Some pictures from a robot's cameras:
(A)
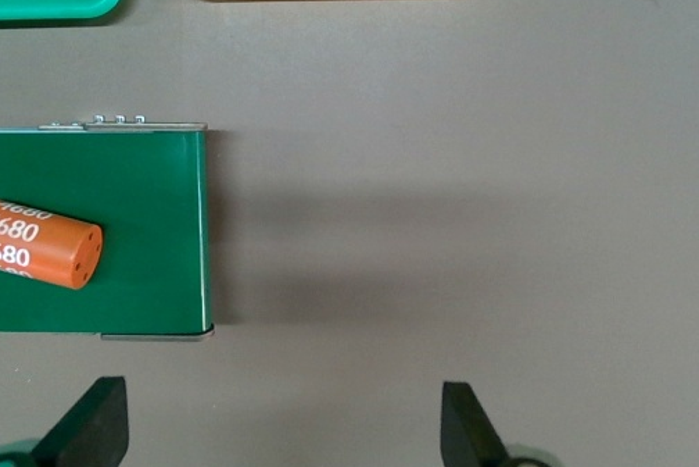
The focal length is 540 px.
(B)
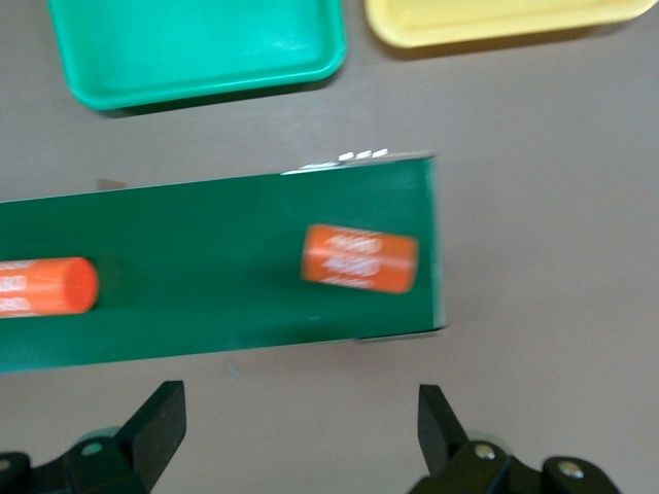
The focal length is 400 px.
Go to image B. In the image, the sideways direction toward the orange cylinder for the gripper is left.
